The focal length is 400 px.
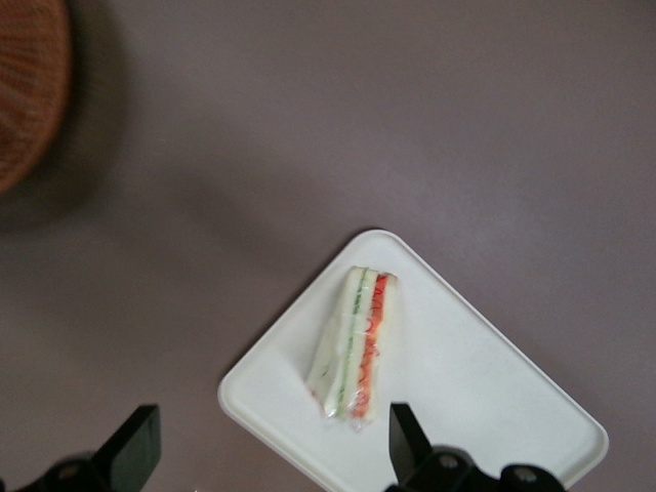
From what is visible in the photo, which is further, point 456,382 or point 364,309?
point 456,382

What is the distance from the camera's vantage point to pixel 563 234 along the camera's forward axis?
39.6cm

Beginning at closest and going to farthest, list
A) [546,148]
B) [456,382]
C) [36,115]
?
[36,115] < [546,148] < [456,382]

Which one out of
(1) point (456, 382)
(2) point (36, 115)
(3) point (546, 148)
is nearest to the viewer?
(2) point (36, 115)

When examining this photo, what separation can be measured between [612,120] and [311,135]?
0.288m

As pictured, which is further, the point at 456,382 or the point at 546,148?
the point at 456,382

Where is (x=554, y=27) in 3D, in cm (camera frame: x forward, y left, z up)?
(36.2, -20.4, 20.6)

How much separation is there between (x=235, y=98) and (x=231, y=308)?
0.676 ft

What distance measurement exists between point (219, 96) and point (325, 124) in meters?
0.103

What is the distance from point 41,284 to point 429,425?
435mm

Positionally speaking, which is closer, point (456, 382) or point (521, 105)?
point (521, 105)

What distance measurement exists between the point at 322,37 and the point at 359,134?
0.308 feet

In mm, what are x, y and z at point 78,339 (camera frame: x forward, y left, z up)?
(416, 266, -93)

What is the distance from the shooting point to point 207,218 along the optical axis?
0.394 metres

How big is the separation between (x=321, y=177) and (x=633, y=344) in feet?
1.214

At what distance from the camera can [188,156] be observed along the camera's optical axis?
15.11 inches

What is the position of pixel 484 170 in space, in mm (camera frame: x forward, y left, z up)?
(385, -149, 78)

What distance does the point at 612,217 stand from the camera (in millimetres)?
393

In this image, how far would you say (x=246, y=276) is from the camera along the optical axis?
40.4 cm

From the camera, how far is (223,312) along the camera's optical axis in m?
0.411

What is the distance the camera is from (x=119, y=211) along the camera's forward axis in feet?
1.289

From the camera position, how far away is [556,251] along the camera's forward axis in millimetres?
399

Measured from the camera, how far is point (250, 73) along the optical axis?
0.371m
